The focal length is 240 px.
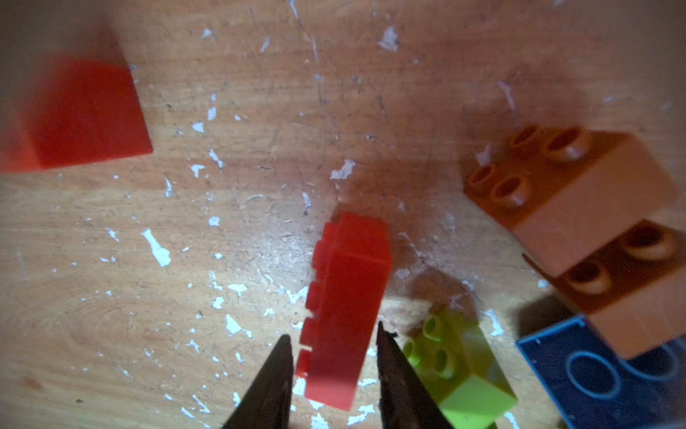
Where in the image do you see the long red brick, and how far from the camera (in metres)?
(348, 297), 0.076 metres

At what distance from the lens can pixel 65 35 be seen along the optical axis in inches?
3.81

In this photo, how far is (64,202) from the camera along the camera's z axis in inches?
4.80

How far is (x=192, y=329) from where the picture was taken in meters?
0.137

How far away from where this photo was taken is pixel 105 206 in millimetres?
119

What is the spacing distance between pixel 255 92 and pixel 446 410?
130 millimetres

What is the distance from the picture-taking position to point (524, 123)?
0.085 metres

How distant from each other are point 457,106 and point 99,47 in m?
0.142

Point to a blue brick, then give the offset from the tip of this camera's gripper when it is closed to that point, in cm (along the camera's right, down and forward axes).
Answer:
(601, 374), offset (9.4, 0.5, -0.9)

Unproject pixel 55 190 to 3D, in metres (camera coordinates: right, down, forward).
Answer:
(-0.141, -0.009, 0.120)

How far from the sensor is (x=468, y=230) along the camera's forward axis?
9.8 cm

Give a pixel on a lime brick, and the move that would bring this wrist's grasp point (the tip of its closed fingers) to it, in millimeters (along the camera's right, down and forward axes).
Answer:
(456, 367), offset (43, 2, -9)

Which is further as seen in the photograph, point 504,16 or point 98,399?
point 98,399

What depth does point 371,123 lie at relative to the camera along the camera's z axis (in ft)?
0.299

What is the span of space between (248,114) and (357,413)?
159 mm

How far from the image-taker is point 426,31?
0.264 feet

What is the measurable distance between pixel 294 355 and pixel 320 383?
0.047 metres

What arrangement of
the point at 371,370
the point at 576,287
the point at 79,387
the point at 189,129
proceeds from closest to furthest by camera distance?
the point at 576,287 → the point at 189,129 → the point at 371,370 → the point at 79,387

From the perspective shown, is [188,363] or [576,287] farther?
[188,363]

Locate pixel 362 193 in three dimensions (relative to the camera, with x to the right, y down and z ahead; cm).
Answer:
(1.1, -0.6, 10.0)
